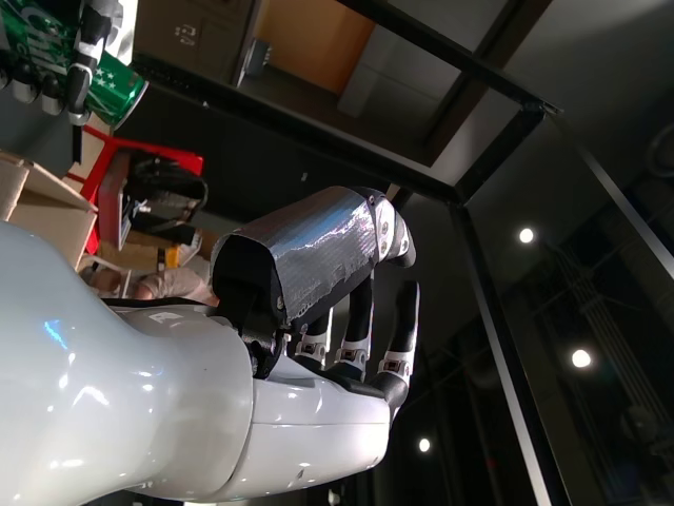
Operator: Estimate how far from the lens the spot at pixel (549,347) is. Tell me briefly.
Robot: 3.60 m or so.
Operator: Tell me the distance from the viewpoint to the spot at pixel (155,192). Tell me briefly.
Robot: That's 1.78 m.
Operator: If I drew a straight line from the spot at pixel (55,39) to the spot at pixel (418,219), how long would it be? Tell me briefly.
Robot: That's roughly 3.46 m.
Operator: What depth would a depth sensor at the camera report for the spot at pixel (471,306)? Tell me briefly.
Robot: Looks like 4.50 m.
